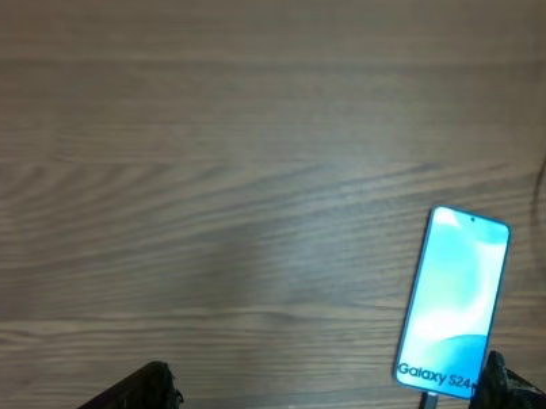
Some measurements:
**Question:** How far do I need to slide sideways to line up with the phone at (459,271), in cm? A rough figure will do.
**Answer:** Roughly 11 cm right for the phone at (459,271).

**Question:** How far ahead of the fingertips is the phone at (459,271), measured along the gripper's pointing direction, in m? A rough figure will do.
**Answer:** Approx. 0.26 m.

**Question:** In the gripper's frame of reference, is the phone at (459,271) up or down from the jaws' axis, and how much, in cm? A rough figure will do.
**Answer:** You'd move 13 cm down.

